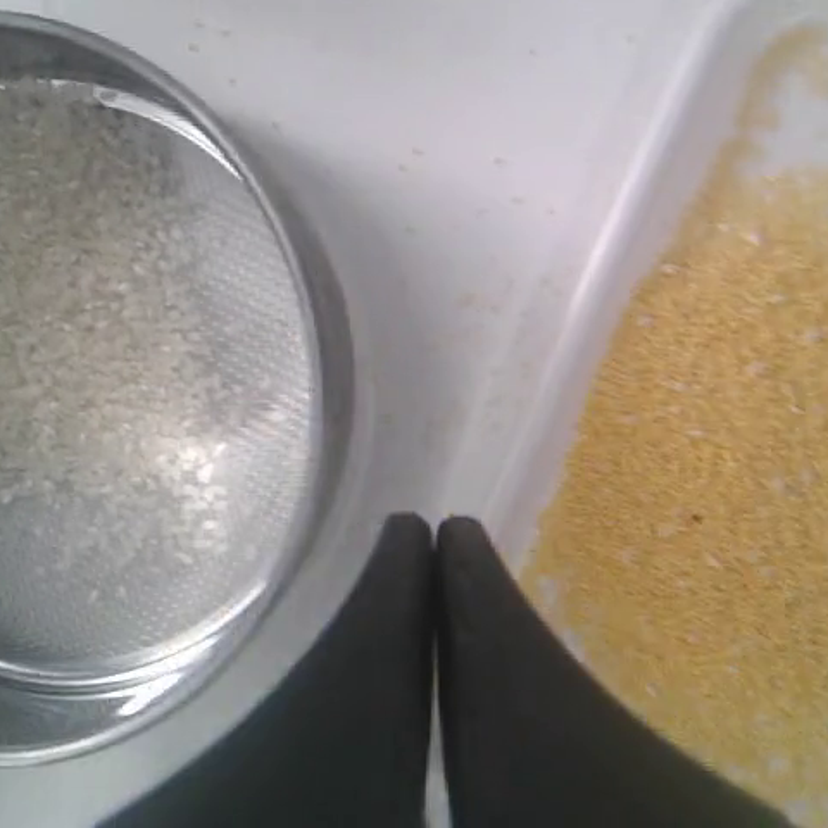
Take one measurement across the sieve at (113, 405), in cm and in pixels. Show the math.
Actual span ≈ 19.1 cm
Edge pixels: (113, 43), (113, 735)
Span in pixels = 735 - 43 = 692 px
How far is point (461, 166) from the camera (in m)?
0.25
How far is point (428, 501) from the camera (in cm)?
26.1
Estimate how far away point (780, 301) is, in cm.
23.7
